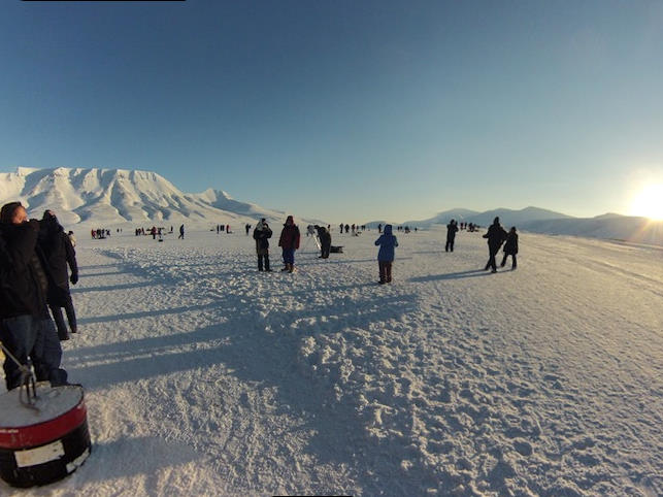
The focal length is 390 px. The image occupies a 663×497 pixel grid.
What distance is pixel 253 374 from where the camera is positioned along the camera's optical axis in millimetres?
5223

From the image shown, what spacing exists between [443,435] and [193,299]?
7.19 metres

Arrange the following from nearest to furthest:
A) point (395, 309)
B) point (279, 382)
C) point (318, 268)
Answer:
point (279, 382)
point (395, 309)
point (318, 268)

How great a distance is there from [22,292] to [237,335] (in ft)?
11.4

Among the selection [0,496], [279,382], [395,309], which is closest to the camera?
[0,496]

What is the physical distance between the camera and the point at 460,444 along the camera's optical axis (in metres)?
3.65

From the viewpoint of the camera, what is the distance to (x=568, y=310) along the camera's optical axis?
8.39m

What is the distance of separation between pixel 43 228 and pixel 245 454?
4.44 meters

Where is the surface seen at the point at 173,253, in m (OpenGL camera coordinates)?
(-8.72, -0.27, -21.37)

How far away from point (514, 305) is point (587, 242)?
34.8 metres

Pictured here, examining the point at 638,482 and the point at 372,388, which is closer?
the point at 638,482

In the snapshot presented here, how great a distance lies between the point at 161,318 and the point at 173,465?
16.3ft

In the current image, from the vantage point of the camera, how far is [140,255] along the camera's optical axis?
67.7ft

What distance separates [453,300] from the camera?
9.23 m

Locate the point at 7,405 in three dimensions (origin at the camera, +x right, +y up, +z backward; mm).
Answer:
(-2658, -1289, -3138)

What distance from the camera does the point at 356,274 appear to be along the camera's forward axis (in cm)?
1289

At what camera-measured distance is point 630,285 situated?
41.0 feet

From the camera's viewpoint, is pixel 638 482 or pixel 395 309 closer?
pixel 638 482

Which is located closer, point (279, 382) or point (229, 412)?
point (229, 412)

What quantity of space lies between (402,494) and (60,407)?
2.79m

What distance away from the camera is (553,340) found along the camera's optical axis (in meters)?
6.43

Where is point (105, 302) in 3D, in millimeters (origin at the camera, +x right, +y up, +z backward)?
(-5510, -1320, -9393)

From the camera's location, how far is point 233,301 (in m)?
9.10
